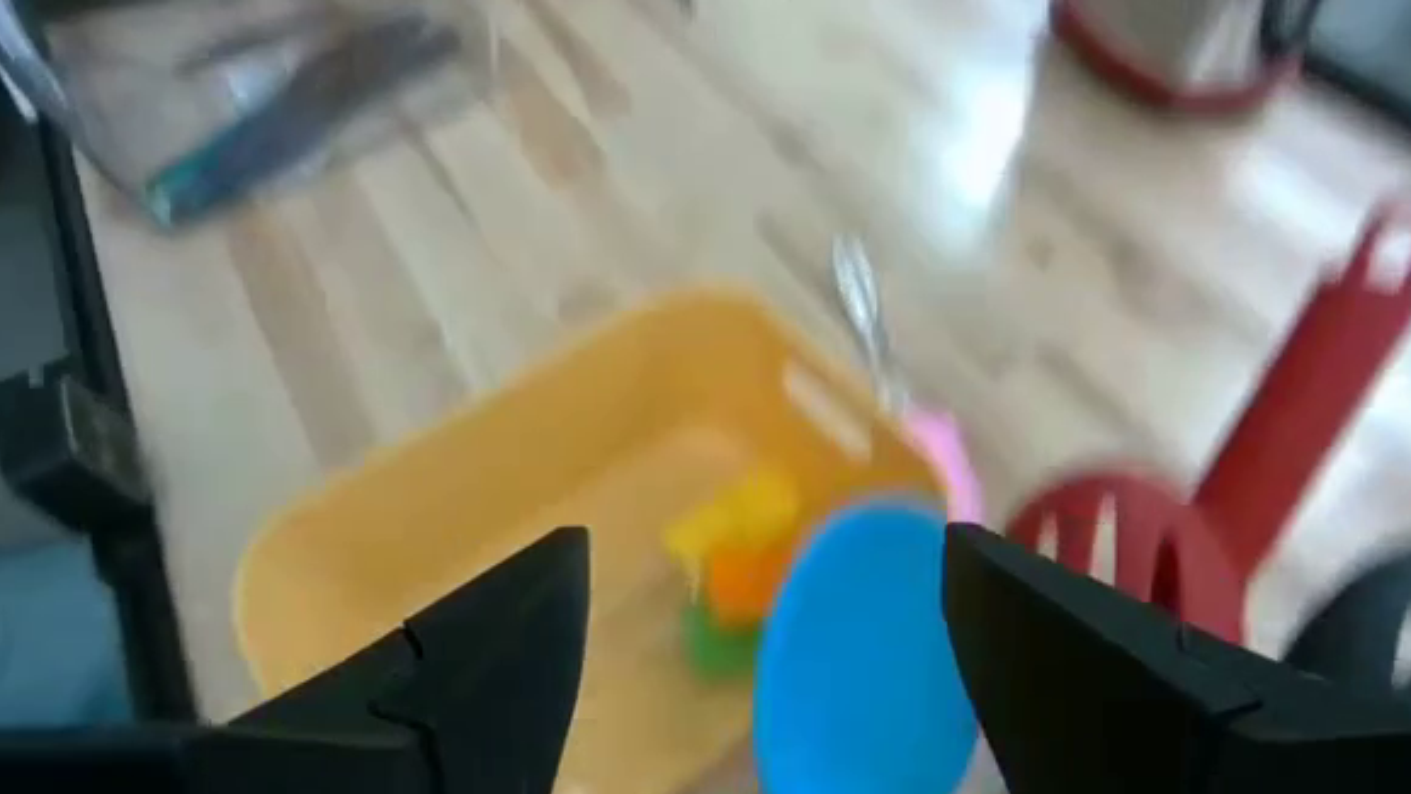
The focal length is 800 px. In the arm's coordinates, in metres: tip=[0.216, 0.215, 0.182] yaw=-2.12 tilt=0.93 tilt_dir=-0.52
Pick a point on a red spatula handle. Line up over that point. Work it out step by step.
Red spatula handle: pixel (1353, 324)
Going straight down, the gripper lands at: (770, 732)
Offset right in the image ≈ 0.134 m
Offset up in the image ≈ 0.075 m
Image right, in the arm's axes = (cos(yaw), sin(yaw)) = (cos(-2.12), sin(-2.12)) = (-0.522, -0.853)
Image up, in the arm's axes = (-sin(yaw), cos(yaw)) = (0.853, -0.522)
Move = offset right * image right + offset up * image up = 0.134 * (-0.522, -0.853) + 0.075 * (0.853, -0.522) = (-0.006, -0.153) m
Goal = tip + move = (0.216, 0.215) + (-0.006, -0.153) = (0.210, 0.062) m
Distance to move = sqrt((-0.006)^2 + (-0.153)^2) = 0.153 m
Lined up to begin with (within 0.02 m)? 0.153 >= 0.02, so no
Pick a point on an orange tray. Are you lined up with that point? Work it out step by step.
Orange tray: pixel (695, 397)
Going straight down, the gripper lands at: (770, 732)
Offset right in the image ≈ -0.024 m
Offset up in the image ≈ 0.159 m
Image right, in the arm's axes = (cos(yaw), sin(yaw)) = (cos(-2.12), sin(-2.12)) = (-0.522, -0.853)
Image up, in the arm's axes = (-sin(yaw), cos(yaw)) = (0.853, -0.522)
Move = offset right * image right + offset up * image up = -0.024 * (-0.522, -0.853) + 0.159 * (0.853, -0.522) = (0.148, -0.063) m
Goal = tip + move = (0.216, 0.215) + (0.148, -0.063) = (0.364, 0.152) m
Distance to move = sqrt(0.148^2 + (-0.063)^2) = 0.161 m
Lined up (within 0.02 m)? 0.161 >= 0.02, so no
